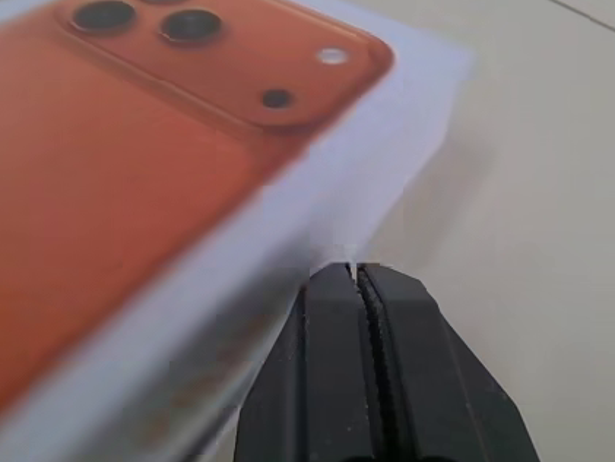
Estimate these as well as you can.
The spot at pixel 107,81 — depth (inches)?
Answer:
4.6 in.
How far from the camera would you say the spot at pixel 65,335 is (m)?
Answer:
Maybe 0.077 m.
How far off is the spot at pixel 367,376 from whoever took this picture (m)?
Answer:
Somewhere near 0.069 m.
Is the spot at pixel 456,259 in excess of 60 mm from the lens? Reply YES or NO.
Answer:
YES
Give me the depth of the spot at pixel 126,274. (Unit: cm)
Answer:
It's 8.4 cm away.
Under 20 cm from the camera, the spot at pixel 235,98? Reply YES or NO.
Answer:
YES
